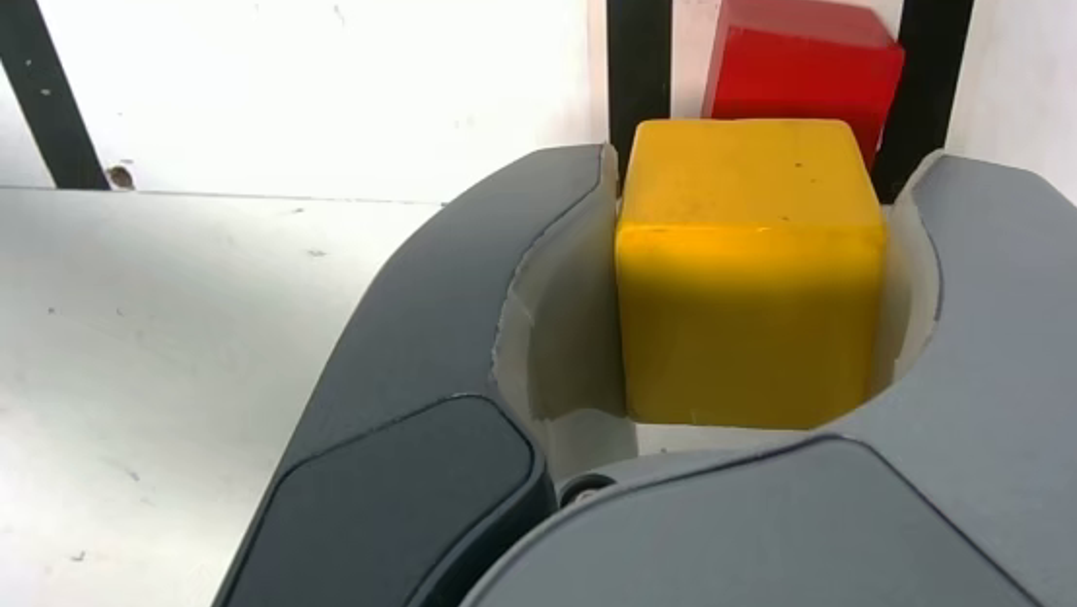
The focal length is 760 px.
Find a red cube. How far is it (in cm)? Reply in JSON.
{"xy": [792, 57], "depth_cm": 17.1}
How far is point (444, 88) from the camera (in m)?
0.224
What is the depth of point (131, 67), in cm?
23.0
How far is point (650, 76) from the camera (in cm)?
21.7
